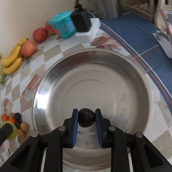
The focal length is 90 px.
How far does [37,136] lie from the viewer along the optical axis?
64 millimetres

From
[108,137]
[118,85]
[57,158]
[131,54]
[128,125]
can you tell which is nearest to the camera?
[57,158]

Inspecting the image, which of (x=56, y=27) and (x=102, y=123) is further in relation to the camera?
(x=56, y=27)

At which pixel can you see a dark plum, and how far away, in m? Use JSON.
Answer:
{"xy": [86, 117], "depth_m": 0.119}

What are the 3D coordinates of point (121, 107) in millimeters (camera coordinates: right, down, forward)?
(66, 39, 154)

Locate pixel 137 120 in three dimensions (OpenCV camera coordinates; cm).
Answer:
(8.8, 5.7, 12.6)

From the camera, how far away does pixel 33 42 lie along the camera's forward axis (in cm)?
31.0

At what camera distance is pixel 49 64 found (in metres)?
0.26

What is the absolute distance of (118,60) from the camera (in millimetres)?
166

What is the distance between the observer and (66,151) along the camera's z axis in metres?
0.14

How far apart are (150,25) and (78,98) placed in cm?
37.2

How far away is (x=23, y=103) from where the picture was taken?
0.23 meters

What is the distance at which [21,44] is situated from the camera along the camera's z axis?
0.31 metres

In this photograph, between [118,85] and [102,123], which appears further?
[118,85]

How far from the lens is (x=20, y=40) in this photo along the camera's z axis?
35.3cm

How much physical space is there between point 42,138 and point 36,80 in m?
0.23

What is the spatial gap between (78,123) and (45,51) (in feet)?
0.95

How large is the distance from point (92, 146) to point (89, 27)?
0.956 feet

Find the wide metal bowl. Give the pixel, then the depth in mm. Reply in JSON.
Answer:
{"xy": [115, 69], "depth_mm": 180}
